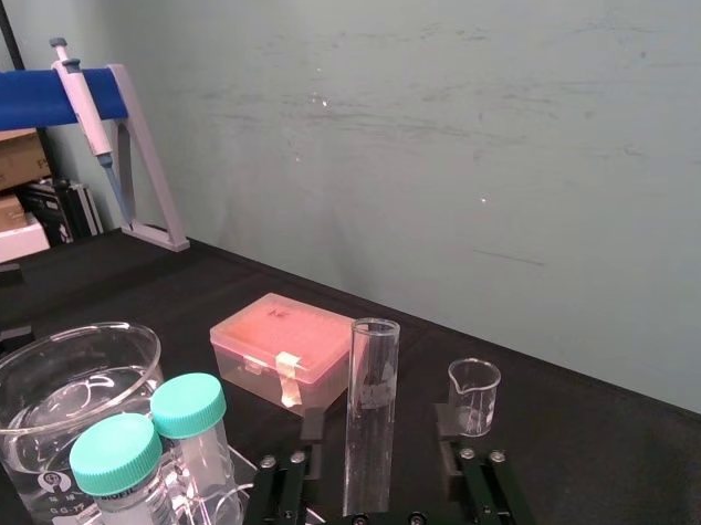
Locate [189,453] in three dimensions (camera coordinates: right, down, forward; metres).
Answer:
(-0.078, 0.093, 0.209)

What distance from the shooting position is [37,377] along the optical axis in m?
0.26

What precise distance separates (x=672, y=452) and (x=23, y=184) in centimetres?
195.3

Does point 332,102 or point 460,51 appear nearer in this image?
point 460,51

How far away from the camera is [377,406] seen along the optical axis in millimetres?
157

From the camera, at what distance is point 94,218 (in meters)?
1.57

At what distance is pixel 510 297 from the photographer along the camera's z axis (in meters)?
0.73

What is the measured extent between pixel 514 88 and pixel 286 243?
0.61m

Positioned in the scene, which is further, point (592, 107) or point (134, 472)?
point (592, 107)

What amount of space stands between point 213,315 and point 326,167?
453 millimetres

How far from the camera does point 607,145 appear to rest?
56.5 centimetres

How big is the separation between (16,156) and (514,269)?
5.567 feet

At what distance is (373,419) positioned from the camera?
0.16 meters

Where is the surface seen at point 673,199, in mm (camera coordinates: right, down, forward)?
(407, -79, 542)

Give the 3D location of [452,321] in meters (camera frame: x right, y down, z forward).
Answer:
(0.194, 0.112, 0.825)

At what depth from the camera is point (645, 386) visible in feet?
2.11

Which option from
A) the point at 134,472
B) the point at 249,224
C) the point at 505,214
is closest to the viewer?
the point at 134,472

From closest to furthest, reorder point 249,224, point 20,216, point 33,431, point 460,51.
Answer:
point 33,431 → point 460,51 → point 249,224 → point 20,216

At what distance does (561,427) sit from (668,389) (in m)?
0.41

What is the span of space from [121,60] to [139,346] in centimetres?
119.1

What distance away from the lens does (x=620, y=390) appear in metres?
0.38

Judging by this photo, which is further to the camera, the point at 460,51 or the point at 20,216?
the point at 20,216

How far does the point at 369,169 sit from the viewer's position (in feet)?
2.67
